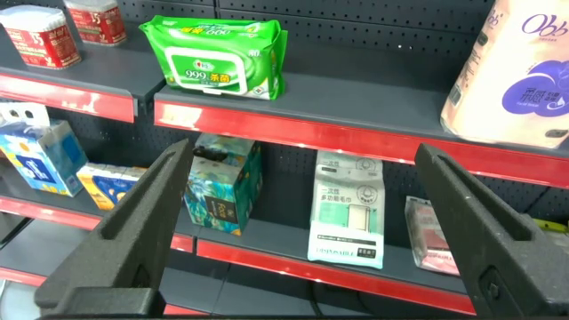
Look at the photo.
If the two objects switched spots, which would shift right in the camera's view, the pale pink pack or the green packet located at 220,56?
a) the green packet
b) the pale pink pack
Answer: a)
If a tool must reach the green packet located at 220,56 from the side facing the pale pink pack, is that right or left, from the camera's view?
a) right
b) left
Answer: a)
